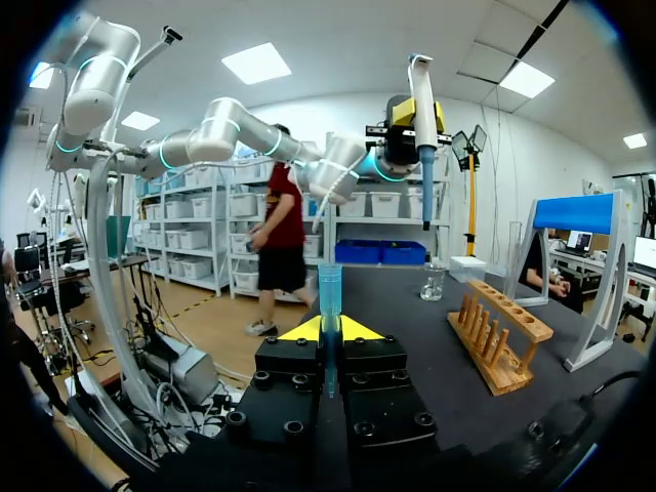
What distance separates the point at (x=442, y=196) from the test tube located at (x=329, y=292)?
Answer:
Approx. 2.414 m
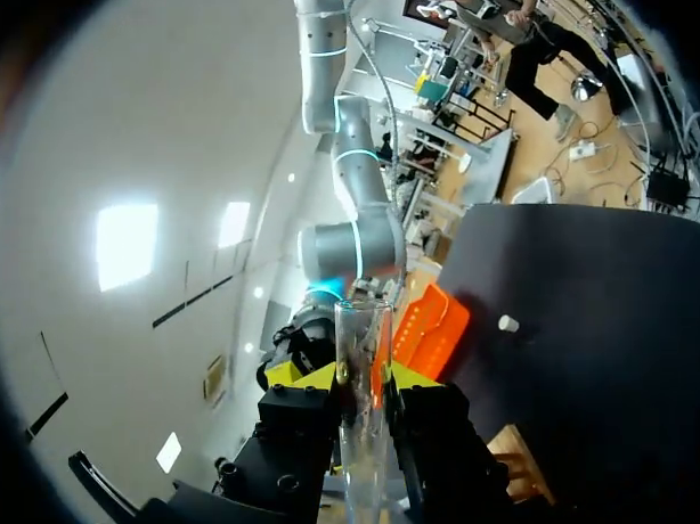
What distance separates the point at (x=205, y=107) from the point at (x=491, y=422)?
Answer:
Approx. 2.525 m
